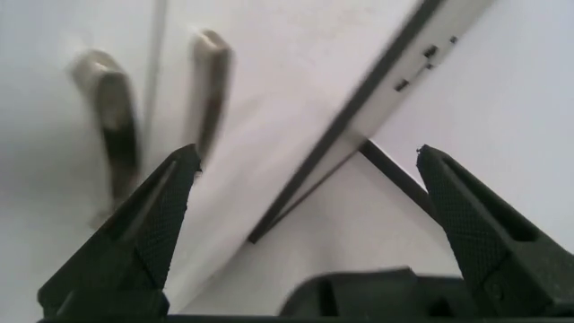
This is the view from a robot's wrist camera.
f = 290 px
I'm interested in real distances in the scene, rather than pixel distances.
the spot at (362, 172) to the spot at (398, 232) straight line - 246mm
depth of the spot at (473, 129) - 867mm
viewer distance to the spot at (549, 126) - 756mm
